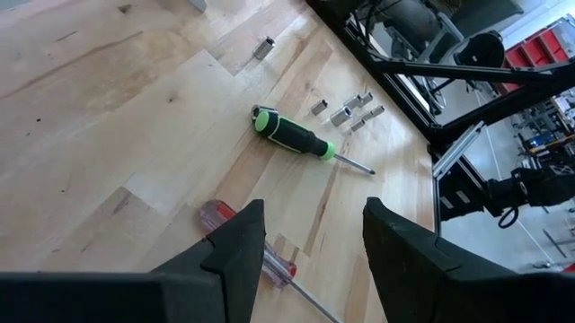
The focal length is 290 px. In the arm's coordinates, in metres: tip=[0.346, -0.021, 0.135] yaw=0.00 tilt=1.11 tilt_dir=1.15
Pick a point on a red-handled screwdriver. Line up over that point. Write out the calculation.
Red-handled screwdriver: pixel (216, 212)
Where the gripper would land: (173, 284)
Gap right in the picture: about 0.016 m
Gap up in the picture: about 0.054 m
Picture right, in the arm's axes = (cos(yaw), sin(yaw)) = (cos(0.00), sin(0.00)) = (1.000, 0.000)
Picture up, in the arm's axes = (-sin(yaw), cos(yaw)) = (0.000, 1.000)
Move = gap right * picture right + gap up * picture up = 0.016 * (1.000, 0.000) + 0.054 * (0.000, 1.000) = (0.016, 0.054) m
Target = tip + move = (0.346, -0.021) + (0.016, 0.054) = (0.362, 0.033) m
Length of the move = sqrt(0.016^2 + 0.054^2) = 0.056 m
Lined up before the move (within 0.02 m)? 0.056 >= 0.02, so no
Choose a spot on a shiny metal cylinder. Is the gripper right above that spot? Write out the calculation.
Shiny metal cylinder: pixel (266, 45)
Where the gripper would land: (173, 284)
Gap right in the picture: about 0.046 m
Gap up in the picture: about 0.299 m
Picture right, in the arm's axes = (cos(yaw), sin(yaw)) = (cos(0.00), sin(0.00)) = (1.000, 0.000)
Picture up, in the arm's axes = (-sin(yaw), cos(yaw)) = (0.000, 1.000)
Move = gap right * picture right + gap up * picture up = 0.046 * (1.000, 0.000) + 0.299 * (0.000, 1.000) = (0.046, 0.299) m
Target = tip + move = (0.346, -0.021) + (0.046, 0.299) = (0.392, 0.278) m
Length of the move = sqrt(0.046^2 + 0.299^2) = 0.303 m
Lined up (within 0.02 m)? 0.303 >= 0.02, so no
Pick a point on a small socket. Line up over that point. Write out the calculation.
Small socket: pixel (320, 106)
Where the gripper would land: (173, 284)
Gap right in the picture: about 0.139 m
Gap up in the picture: about 0.247 m
Picture right, in the arm's axes = (cos(yaw), sin(yaw)) = (cos(0.00), sin(0.00)) = (1.000, 0.000)
Picture up, in the arm's axes = (-sin(yaw), cos(yaw)) = (0.000, 1.000)
Move = gap right * picture right + gap up * picture up = 0.139 * (1.000, 0.000) + 0.247 * (0.000, 1.000) = (0.139, 0.247) m
Target = tip + move = (0.346, -0.021) + (0.139, 0.247) = (0.485, 0.226) m
Length of the move = sqrt(0.139^2 + 0.247^2) = 0.283 m
Lined up before the move (within 0.02 m)? 0.283 >= 0.02, so no
